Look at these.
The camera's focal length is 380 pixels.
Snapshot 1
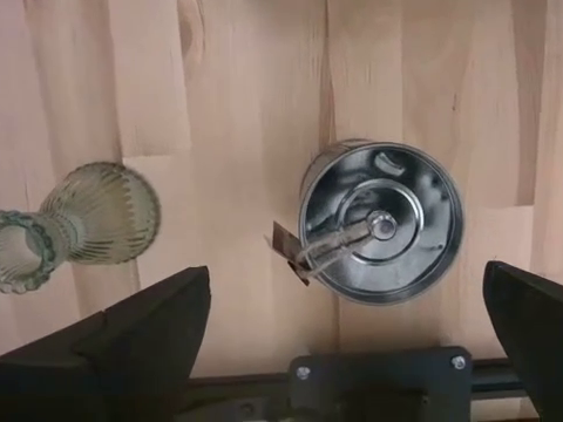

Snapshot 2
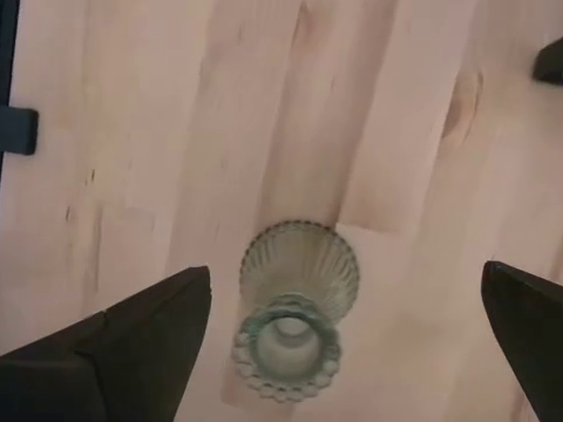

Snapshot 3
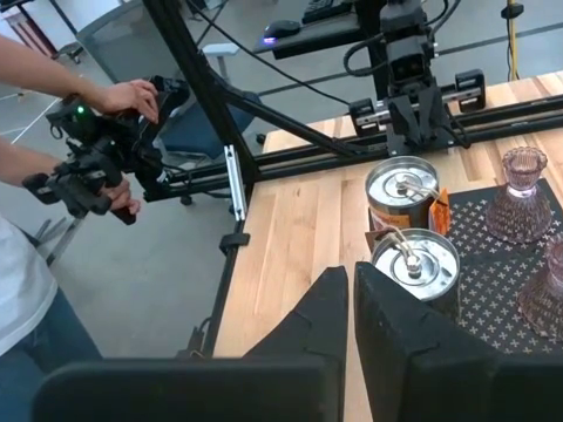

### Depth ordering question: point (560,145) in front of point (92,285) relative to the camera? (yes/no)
yes

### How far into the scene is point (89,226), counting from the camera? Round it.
260 centimetres

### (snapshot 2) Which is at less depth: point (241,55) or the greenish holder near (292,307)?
the greenish holder near (292,307)

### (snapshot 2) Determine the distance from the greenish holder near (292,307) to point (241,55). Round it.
15 centimetres

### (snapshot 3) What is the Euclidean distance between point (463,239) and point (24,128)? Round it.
488 centimetres

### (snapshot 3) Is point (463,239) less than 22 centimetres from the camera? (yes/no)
no

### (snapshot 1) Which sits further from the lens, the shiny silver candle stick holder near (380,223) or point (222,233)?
point (222,233)

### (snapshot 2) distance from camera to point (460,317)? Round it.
22 centimetres

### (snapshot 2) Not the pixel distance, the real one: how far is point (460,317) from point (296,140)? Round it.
14 centimetres

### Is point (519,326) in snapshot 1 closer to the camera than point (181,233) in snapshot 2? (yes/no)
yes

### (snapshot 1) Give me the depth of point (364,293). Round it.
17 centimetres

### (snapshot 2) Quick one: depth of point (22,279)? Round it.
24 centimetres

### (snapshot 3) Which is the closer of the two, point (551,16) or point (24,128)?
point (551,16)

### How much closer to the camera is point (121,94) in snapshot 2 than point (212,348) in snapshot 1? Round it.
6 centimetres

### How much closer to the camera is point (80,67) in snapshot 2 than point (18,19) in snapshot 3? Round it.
425 centimetres

